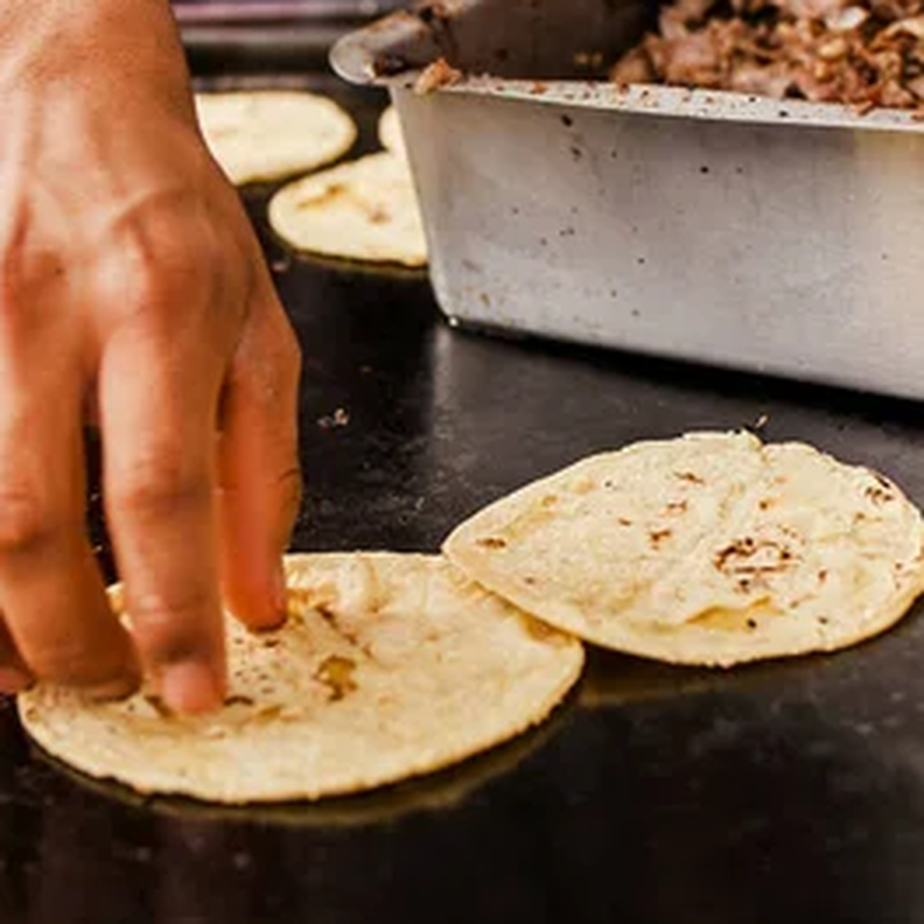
The length of the toasted tortilla at (330, 687) is about 14.9 cm.
